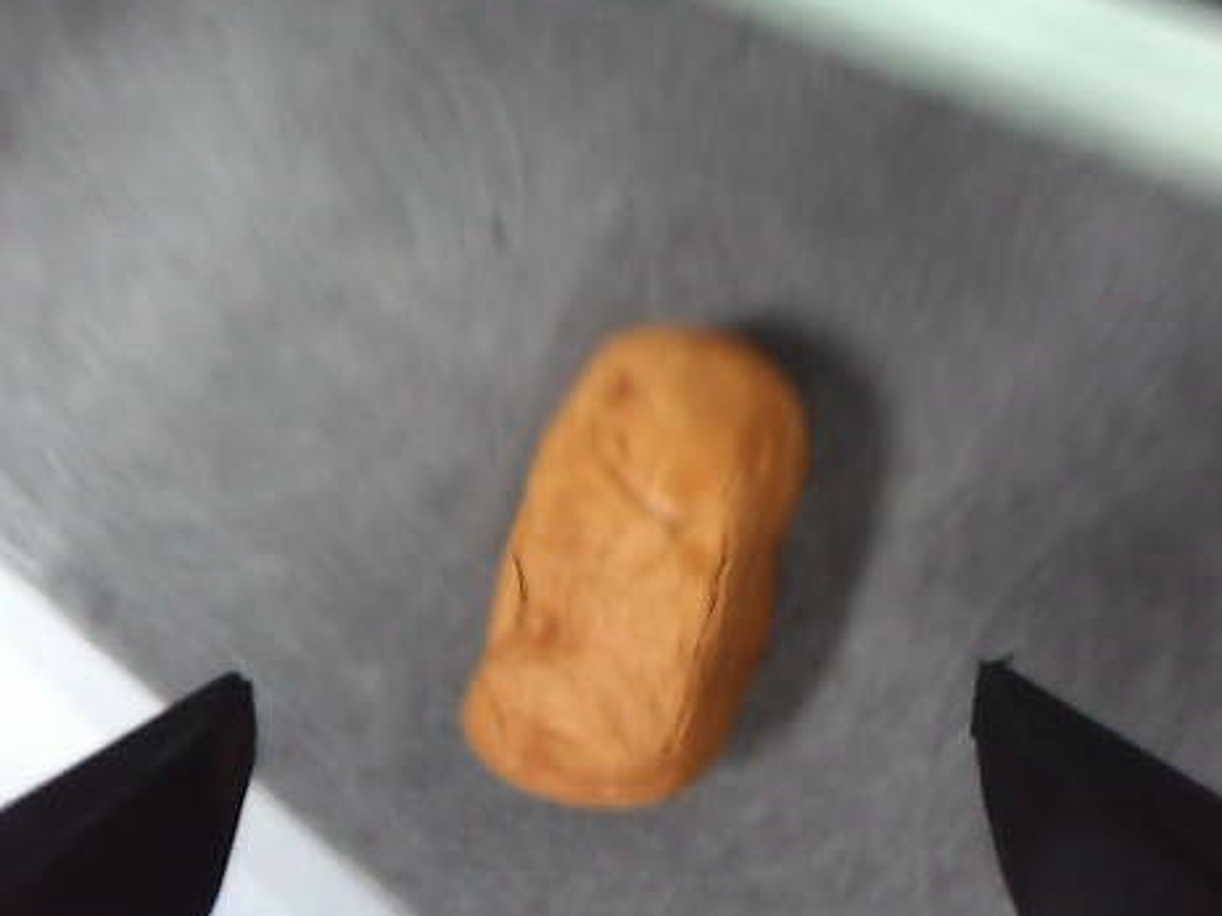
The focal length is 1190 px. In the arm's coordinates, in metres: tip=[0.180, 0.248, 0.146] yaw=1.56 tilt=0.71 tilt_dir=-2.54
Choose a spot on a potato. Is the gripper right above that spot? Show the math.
Potato: pixel (640, 558)
Spot straight below the gripper: (888, 691)
Error right in the picture: about -0.031 m
Error up in the picture: about 0.023 m
Picture right, in the arm's axes = (cos(yaw), sin(yaw)) = (cos(1.56), sin(1.56)) = (0.011, 1.000)
Picture up, in the arm's axes = (-sin(yaw), cos(yaw)) = (-1.000, 0.011)
Move = error right * picture right + error up * picture up = -0.031 * (0.011, 1.000) + 0.023 * (-1.000, 0.011) = (-0.023, -0.031) m
Target = tip + move = (0.180, 0.248) + (-0.023, -0.031) = (0.157, 0.217) m
Length of the move = sqrt((-0.023)^2 + (-0.031)^2) = 0.039 m
Lined up (within 0.02 m)? 0.039 >= 0.02, so no
